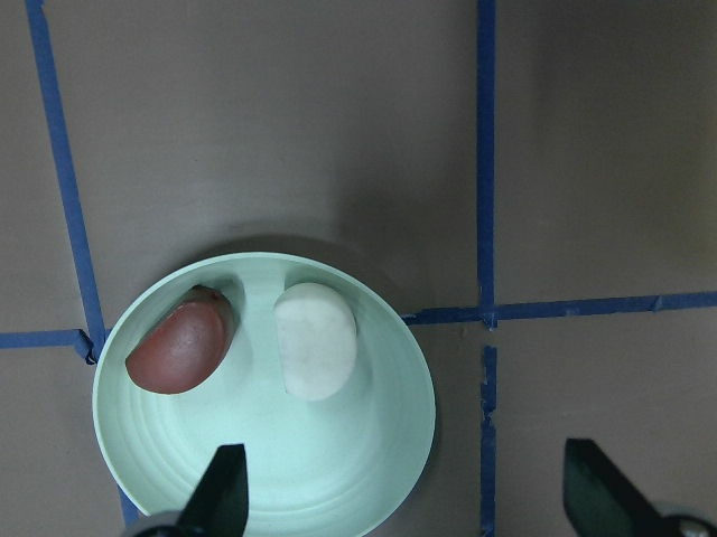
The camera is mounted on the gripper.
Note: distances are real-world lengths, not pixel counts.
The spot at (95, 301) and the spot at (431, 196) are 0.21 m apart.
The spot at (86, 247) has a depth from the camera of 0.30 m.
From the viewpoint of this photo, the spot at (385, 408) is 0.32 m away.
